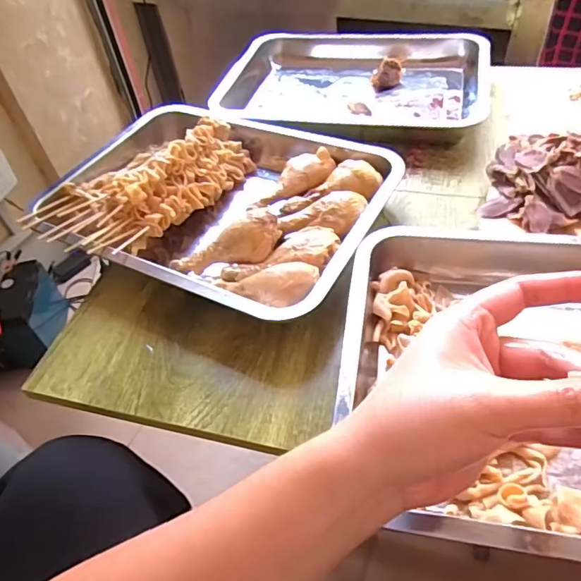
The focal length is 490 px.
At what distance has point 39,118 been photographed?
112.4cm

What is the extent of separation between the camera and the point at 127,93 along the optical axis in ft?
4.279

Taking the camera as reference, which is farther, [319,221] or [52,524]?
[319,221]

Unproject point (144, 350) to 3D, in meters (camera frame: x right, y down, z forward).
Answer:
(-0.132, 0.055, 0.442)

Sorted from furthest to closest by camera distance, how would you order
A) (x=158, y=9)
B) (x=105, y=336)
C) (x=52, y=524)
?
(x=158, y=9)
(x=105, y=336)
(x=52, y=524)

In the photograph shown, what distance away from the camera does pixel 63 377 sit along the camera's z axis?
424 mm

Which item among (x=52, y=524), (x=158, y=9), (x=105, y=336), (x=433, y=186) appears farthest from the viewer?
(x=158, y=9)

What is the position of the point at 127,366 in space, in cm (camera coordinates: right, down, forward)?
(-14.4, 6.7, 43.0)

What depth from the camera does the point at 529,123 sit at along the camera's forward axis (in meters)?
0.611

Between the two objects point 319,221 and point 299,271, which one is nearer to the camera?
point 299,271

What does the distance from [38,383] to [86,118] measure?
1005 millimetres

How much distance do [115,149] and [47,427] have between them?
741mm

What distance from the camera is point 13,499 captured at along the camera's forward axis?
0.370 metres

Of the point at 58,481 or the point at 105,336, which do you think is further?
the point at 105,336

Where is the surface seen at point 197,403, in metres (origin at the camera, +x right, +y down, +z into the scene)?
(-0.076, 0.093, 0.398)

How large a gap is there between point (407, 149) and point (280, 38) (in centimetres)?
32.3

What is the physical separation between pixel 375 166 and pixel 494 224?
0.137 meters

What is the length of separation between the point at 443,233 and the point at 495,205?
6.6 cm

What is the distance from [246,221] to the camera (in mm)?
464

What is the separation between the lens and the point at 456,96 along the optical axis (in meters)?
0.685

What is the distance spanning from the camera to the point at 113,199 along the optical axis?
49.5cm

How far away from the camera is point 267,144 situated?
0.633 m

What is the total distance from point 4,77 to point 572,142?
1.108 metres
